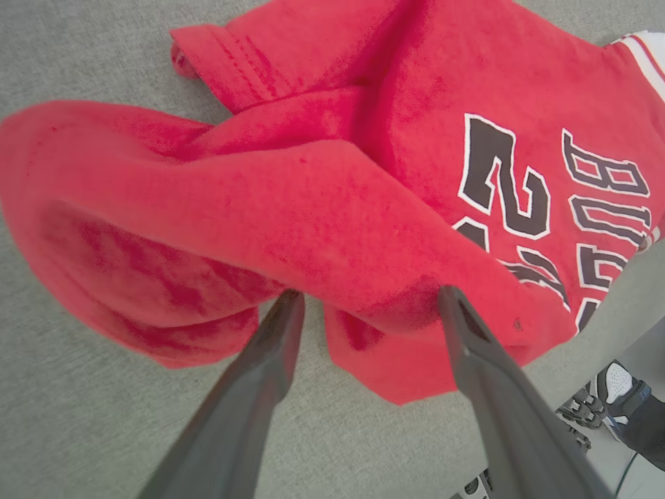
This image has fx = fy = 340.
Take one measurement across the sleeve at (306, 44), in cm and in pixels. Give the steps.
Real size ≈ 9.6 cm
Edges: (179, 73), (405, 23)
Size in pixels = √((405 - 179)² + (73 - 23)²) = 231 px
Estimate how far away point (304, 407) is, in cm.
17.1
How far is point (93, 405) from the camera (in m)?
0.133
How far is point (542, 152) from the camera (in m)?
0.197
